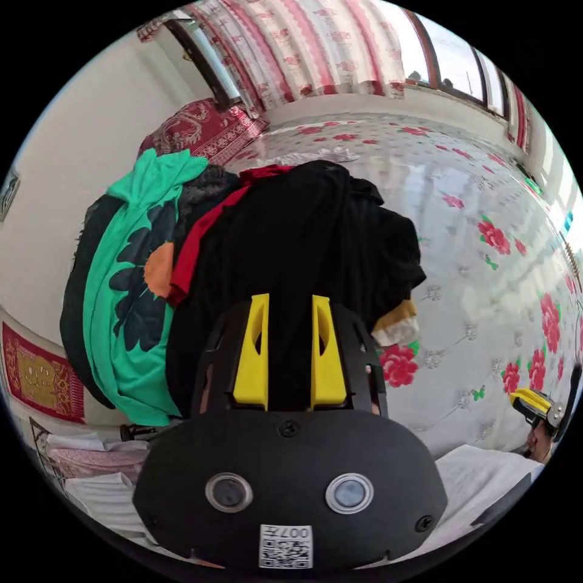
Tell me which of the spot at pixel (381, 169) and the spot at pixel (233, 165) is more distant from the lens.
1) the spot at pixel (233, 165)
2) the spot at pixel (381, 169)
1
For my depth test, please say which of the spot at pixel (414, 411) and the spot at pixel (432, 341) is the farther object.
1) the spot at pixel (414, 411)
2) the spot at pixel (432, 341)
2
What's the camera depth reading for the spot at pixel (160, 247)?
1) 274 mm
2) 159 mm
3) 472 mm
1
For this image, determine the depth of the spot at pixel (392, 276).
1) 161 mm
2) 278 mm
2
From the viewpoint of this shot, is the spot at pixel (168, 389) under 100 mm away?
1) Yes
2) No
2
